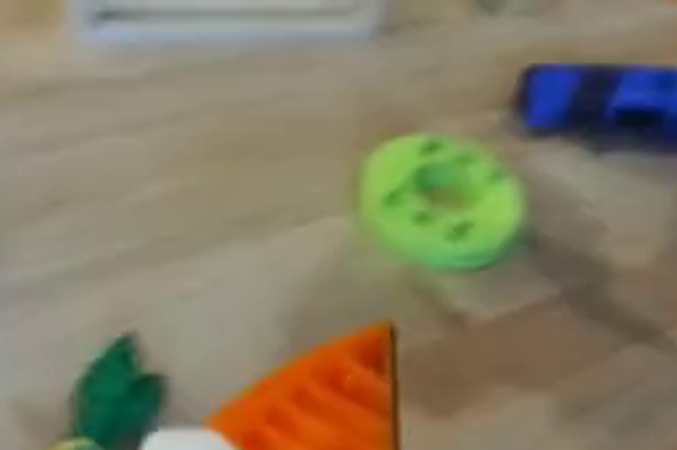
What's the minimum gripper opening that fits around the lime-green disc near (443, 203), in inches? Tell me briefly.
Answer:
Edge to edge, the lime-green disc near (443, 203) spans 3.6 inches.
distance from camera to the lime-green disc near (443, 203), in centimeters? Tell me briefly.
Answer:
The range from the camera to the lime-green disc near (443, 203) is 52.9 centimeters.
